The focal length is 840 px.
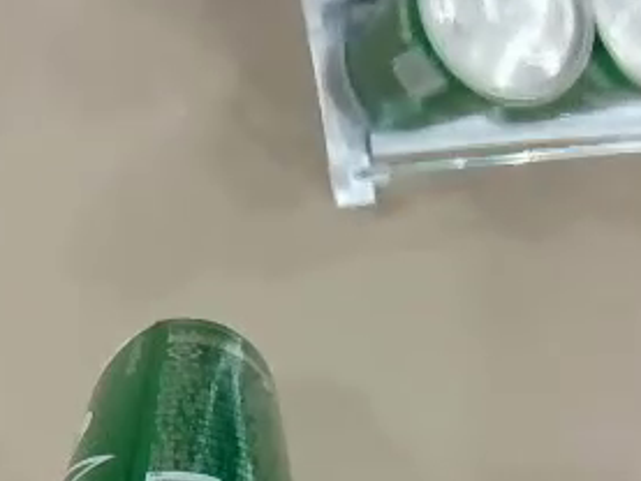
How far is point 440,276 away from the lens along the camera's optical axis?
370 millimetres

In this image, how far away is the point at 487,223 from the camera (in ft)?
1.221

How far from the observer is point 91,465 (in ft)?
0.447

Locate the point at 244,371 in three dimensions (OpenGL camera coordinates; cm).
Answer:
(-1.7, -3.0, -18.7)

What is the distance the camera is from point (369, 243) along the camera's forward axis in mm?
364

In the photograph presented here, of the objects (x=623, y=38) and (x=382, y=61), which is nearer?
(x=623, y=38)

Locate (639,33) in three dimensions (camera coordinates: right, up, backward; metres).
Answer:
(0.096, 0.063, -0.233)

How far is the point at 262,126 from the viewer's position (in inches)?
13.96

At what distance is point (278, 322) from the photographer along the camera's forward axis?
0.359 meters

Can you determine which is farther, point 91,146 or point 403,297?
point 403,297

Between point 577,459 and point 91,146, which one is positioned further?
point 577,459

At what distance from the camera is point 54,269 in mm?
342

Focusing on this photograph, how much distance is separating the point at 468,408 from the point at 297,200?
12.2 centimetres

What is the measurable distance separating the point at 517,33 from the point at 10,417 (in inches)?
10.26

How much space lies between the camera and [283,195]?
0.357 meters

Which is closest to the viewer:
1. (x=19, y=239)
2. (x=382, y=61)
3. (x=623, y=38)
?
(x=623, y=38)

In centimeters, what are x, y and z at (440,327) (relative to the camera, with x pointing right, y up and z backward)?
(5.4, -3.8, -37.1)

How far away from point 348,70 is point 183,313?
12.4cm

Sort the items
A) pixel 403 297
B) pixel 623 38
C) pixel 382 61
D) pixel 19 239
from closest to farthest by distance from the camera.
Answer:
pixel 623 38, pixel 382 61, pixel 19 239, pixel 403 297

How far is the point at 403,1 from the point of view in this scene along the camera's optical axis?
234 mm

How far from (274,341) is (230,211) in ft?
0.193

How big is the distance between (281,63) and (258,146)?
38 millimetres

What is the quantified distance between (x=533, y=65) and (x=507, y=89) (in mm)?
11
